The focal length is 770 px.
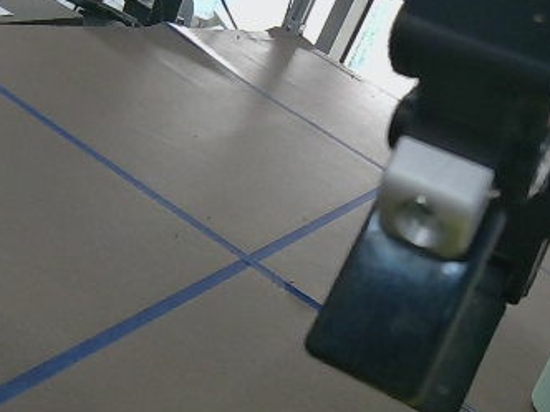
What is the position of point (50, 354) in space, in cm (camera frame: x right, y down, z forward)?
(-12.6, 8.5, 44.9)

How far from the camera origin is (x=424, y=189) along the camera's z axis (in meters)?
0.136

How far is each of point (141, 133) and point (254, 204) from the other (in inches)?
5.17

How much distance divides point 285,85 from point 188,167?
41.0 centimetres

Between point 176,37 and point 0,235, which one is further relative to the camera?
point 176,37

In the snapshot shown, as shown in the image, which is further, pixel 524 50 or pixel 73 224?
pixel 73 224

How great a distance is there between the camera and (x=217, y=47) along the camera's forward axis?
3.697 ft

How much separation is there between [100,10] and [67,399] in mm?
906

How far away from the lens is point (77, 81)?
31.60 inches

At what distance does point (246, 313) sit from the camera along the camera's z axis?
0.566 metres

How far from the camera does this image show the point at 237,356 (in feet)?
1.695

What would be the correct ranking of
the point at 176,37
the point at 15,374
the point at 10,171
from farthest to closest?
the point at 176,37, the point at 10,171, the point at 15,374

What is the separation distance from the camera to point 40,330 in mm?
464

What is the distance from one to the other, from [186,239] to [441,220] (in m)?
0.497

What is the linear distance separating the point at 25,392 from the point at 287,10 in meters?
1.080

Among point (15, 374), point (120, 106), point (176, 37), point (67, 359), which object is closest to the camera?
point (15, 374)

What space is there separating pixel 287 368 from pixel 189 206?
0.664 feet

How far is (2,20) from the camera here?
3.142 feet

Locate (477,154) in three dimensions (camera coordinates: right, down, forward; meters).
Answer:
(0.036, -0.009, 0.136)

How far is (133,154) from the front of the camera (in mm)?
717

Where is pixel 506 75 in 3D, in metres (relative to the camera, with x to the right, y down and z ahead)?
(0.038, -0.022, 0.126)

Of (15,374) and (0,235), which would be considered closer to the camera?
(15,374)

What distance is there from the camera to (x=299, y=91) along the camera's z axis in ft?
3.645
